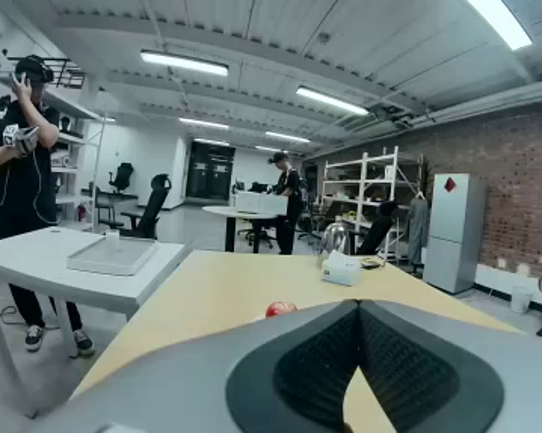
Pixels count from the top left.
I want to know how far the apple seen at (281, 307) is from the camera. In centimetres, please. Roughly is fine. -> About 52 cm.
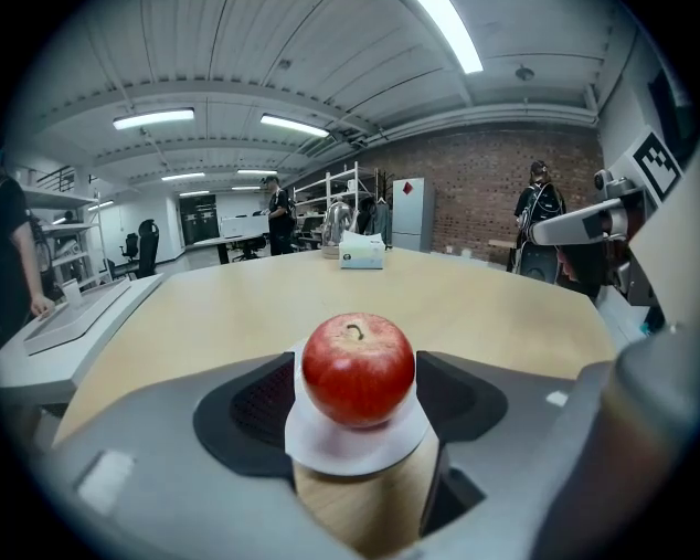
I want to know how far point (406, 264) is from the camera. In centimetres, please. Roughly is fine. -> About 55 cm.
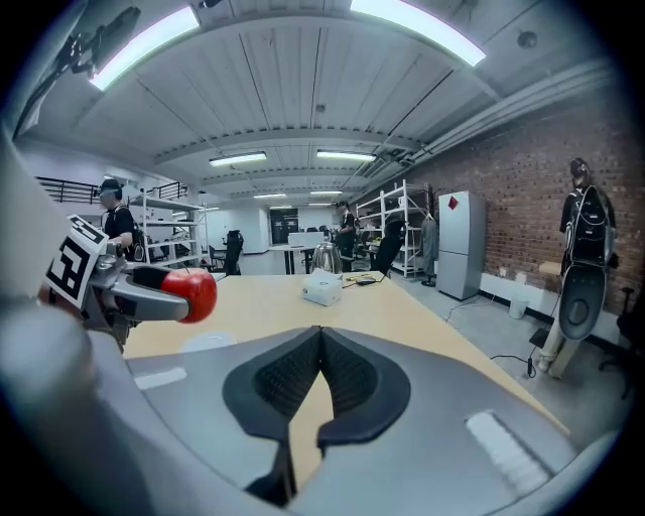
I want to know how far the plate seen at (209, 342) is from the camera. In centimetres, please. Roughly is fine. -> About 31 cm.
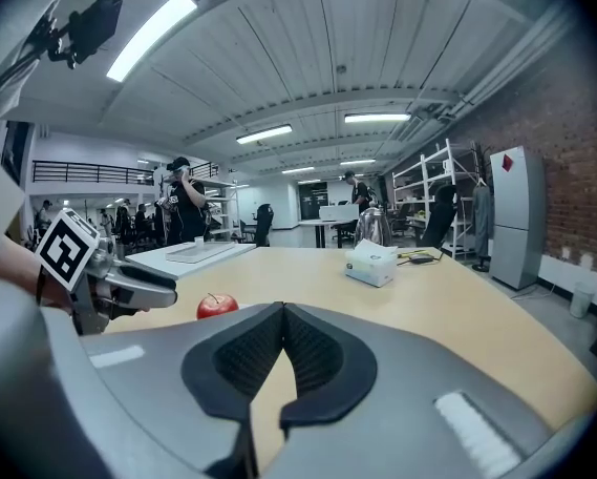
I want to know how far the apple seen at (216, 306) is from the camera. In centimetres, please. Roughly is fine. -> About 25 cm.
